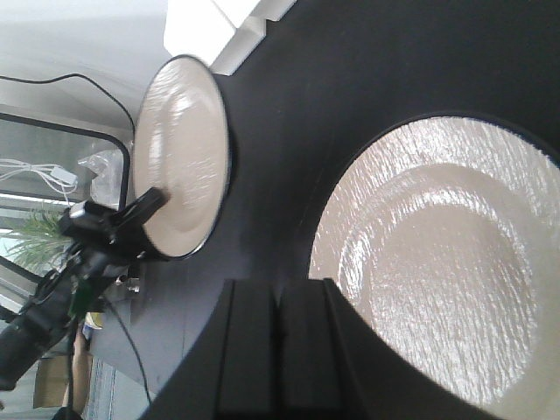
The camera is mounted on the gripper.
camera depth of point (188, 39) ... 65 cm
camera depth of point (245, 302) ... 10 cm
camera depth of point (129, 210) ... 48 cm
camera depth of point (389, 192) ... 29 cm
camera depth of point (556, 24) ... 25 cm
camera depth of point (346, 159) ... 40 cm
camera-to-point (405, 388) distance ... 7 cm
